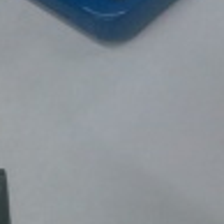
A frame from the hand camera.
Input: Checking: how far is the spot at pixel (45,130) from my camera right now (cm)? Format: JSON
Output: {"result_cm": 16.4}
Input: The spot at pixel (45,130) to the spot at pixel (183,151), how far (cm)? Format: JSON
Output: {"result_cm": 4.6}
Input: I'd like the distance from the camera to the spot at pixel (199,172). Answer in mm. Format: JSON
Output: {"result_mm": 145}
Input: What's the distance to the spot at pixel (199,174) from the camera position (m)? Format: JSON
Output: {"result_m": 0.144}
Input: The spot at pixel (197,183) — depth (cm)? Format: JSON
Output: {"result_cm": 14.3}
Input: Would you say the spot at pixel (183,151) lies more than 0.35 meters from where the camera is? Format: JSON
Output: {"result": false}
